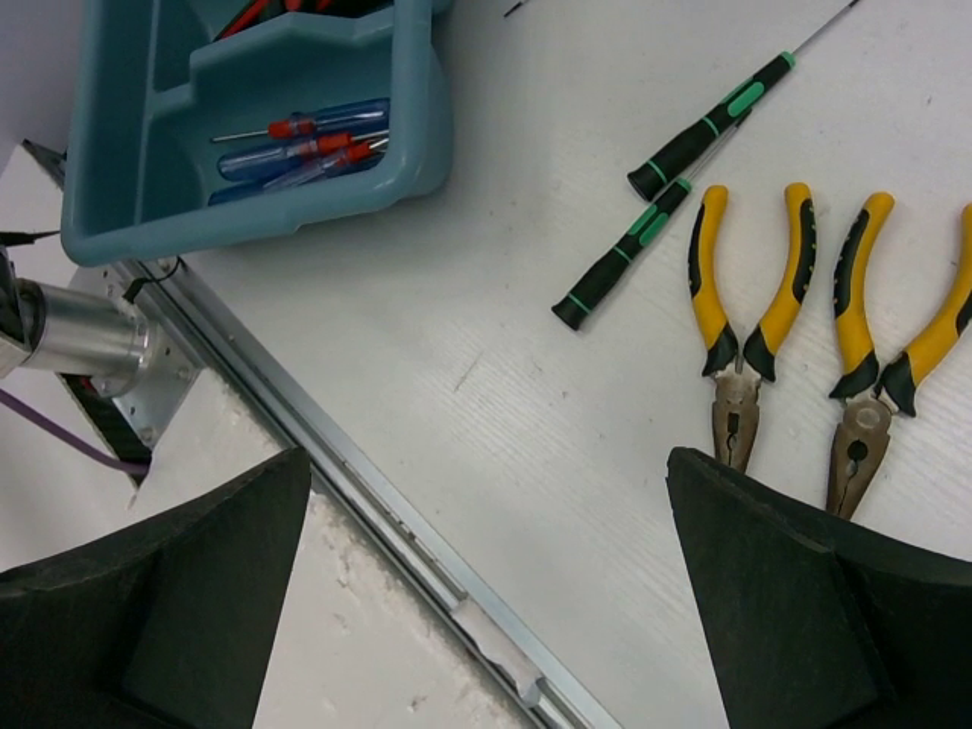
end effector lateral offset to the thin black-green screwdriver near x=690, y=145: right by 0.11 meters
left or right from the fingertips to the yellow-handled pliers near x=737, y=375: right
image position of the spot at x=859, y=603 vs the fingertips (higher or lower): lower
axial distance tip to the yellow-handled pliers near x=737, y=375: 0.11 meters
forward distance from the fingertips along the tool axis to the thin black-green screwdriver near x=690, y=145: 0.21 meters
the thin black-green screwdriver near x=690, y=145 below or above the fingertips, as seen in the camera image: above
